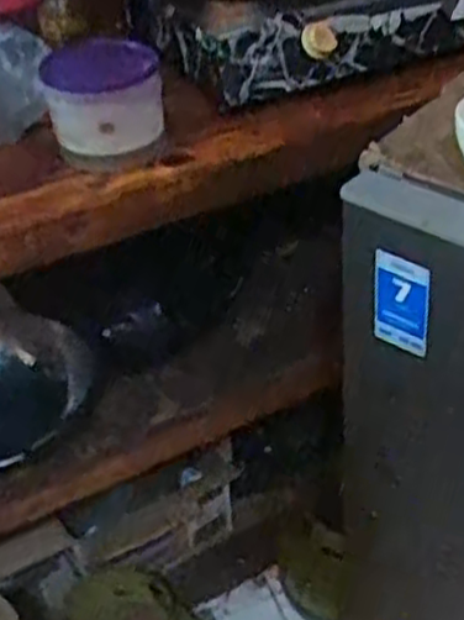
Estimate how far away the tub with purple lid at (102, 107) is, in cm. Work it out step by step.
Opposite edges: (38, 86), (162, 86)
Real size ≈ 15.3 cm
Size in the image = 162 - 38 = 124 px
Focal length ≈ 890 px
Depth = focal length · real size / size in the image = 890 · 15.3 / 124 = 109.8 cm
